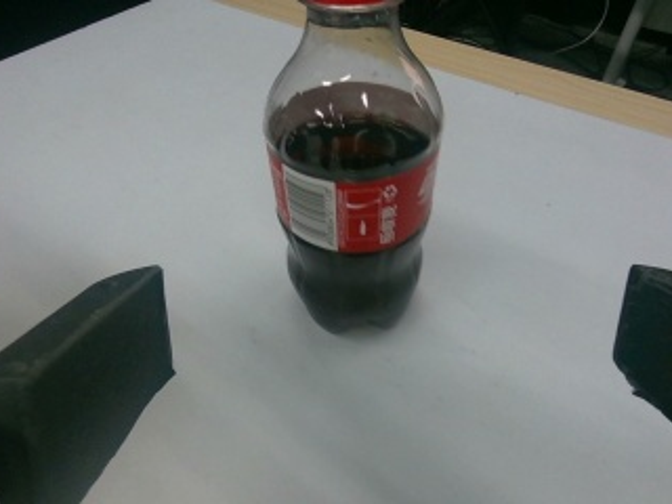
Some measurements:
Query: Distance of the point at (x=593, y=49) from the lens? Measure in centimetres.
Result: 143.0 cm
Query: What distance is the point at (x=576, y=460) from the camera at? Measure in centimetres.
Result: 17.3 cm
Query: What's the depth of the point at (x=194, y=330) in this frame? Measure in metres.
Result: 0.222 m
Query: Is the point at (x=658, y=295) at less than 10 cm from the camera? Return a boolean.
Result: true
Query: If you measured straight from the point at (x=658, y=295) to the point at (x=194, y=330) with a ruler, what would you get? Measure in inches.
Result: 7.6 in
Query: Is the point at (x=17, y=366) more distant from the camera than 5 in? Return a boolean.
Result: false
